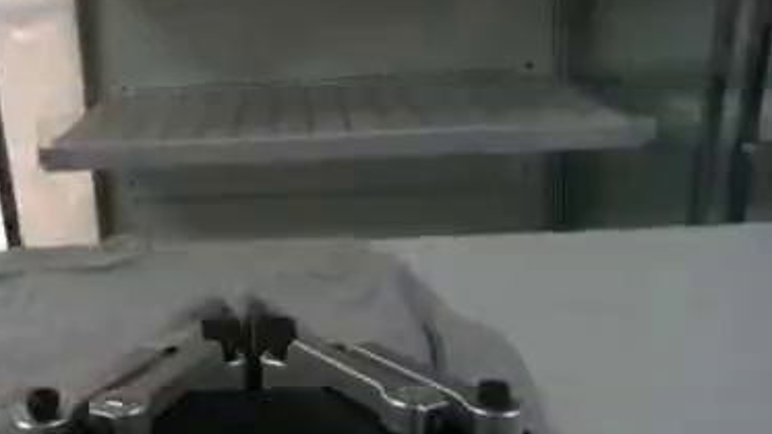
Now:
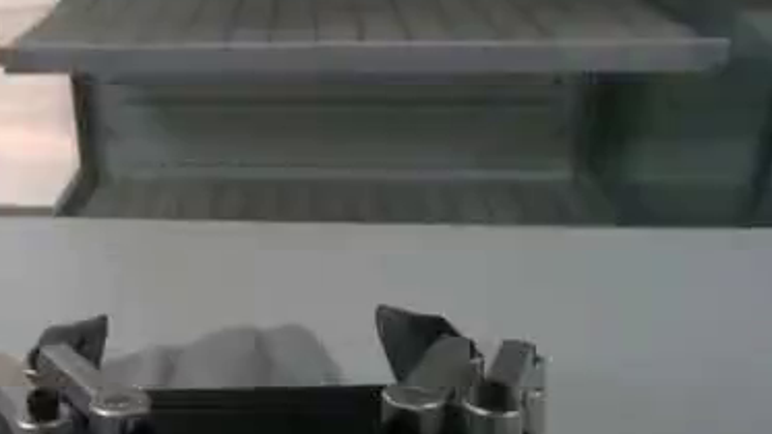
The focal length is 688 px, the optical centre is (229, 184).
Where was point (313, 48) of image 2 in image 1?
[309, 139]
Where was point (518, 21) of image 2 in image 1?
[481, 112]
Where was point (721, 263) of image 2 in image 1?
[613, 249]
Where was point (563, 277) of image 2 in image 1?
[502, 262]
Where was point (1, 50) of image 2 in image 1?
[43, 151]
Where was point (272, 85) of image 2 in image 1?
[273, 180]
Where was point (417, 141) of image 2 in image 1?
[405, 225]
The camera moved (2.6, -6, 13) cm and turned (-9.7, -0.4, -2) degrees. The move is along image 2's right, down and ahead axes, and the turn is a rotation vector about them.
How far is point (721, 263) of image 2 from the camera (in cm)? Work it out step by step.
In image 1: (613, 249)
Lens distortion: small
With the camera's turn undone = (613, 249) rotated by (9.7, 0.4, 2) degrees = (618, 146)
Disparity in y = 146 - 263 = -117 px
Pixels from centre = 146 - 184 = -38 px
Depth = (focal length * move down - pixels from centre * move ahead) / disparity = (688 * (-6) - (-38) * 13) / (-117) = (-4128 - (-494)) / (-117) = -3634 / (-117) = 31.1 cm
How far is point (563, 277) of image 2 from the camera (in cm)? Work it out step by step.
In image 1: (502, 262)
Lens distortion: small
With the camera's turn undone = (502, 262) rotated by (9.7, 0.4, 2) degrees = (505, 155)
Disparity in y = 155 - 277 = -122 px
Pixels from centre = 155 - 184 = -29 px
Depth = (focal length * move down - pixels from centre * move ahead) / disparity = (688 * (-6) - (-29) * 13) / (-122) = (-4128 - (-377)) / (-122) = -3751 / (-122) = 30.7 cm
